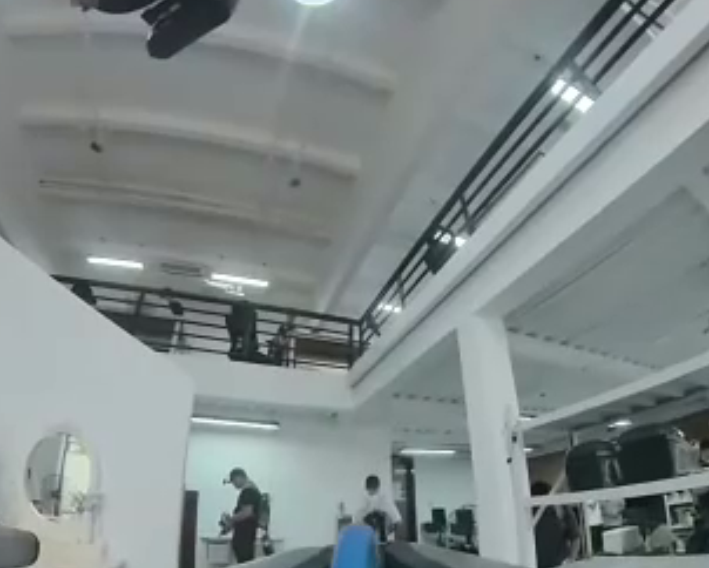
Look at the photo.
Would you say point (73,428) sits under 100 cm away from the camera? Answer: nope
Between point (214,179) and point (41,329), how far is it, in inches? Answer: That's roughly 172.4 in.
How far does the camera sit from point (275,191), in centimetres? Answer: Looks like 631.8 cm.
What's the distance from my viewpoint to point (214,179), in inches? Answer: I'd say 237.4 in.
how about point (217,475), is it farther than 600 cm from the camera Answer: nope
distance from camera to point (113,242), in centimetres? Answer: That's 697.0 cm.
